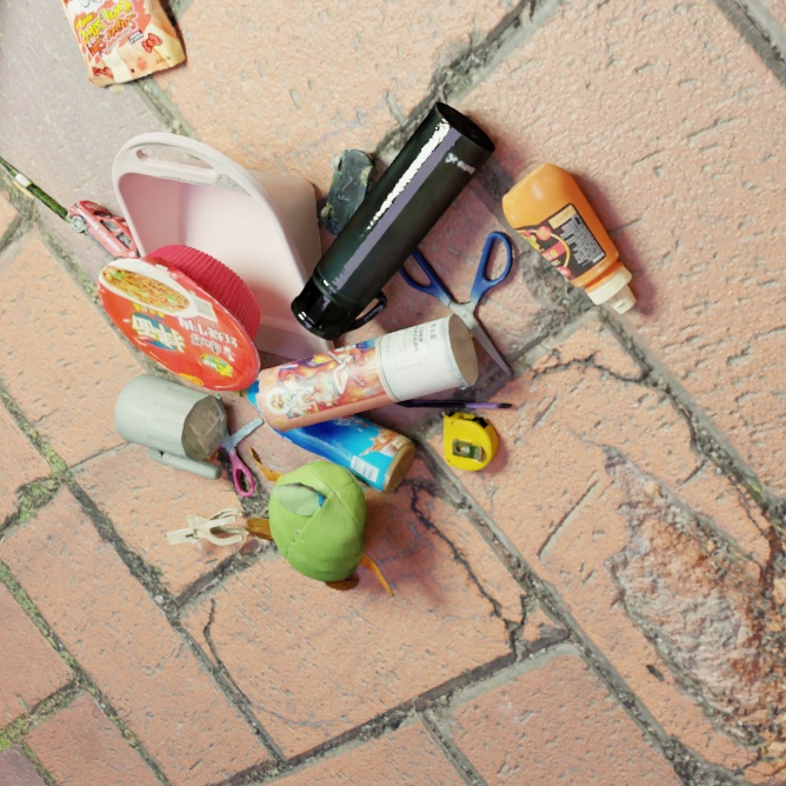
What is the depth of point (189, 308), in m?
1.095
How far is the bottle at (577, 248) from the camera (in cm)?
95.3
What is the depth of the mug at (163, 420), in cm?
126.2
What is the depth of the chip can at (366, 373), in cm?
106.9
